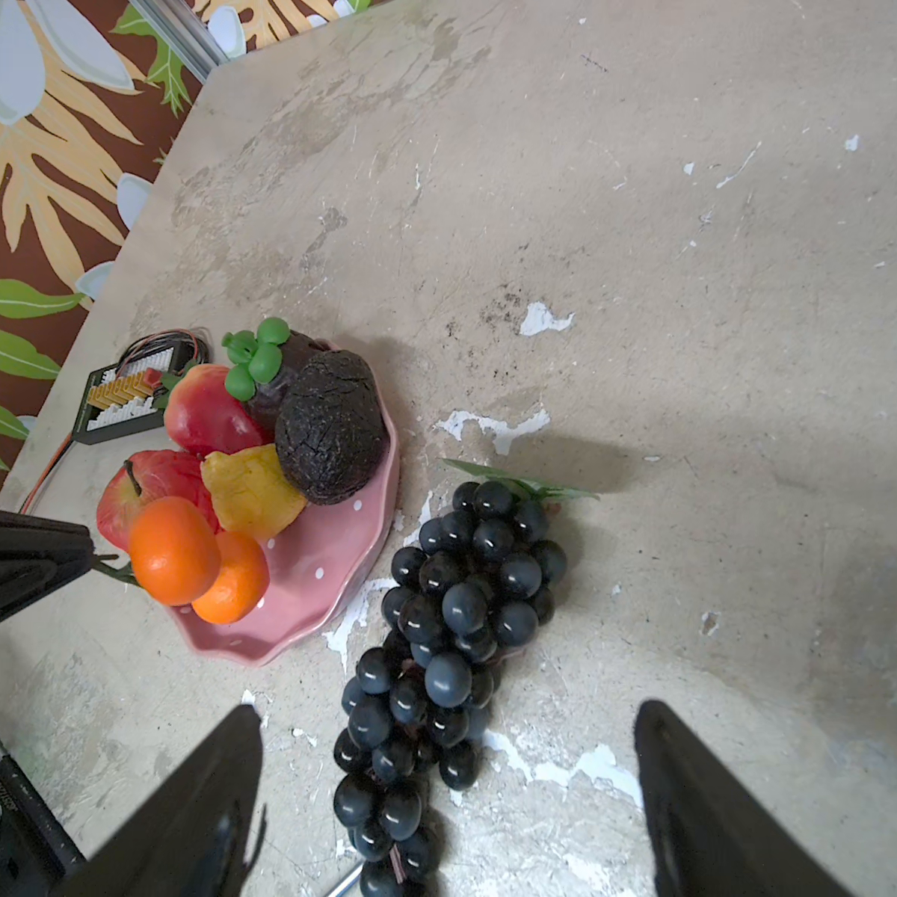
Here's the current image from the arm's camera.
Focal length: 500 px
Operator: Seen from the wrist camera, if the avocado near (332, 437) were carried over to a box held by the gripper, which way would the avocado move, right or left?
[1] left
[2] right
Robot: 2
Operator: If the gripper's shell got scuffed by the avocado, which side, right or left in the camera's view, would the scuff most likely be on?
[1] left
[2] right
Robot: 1
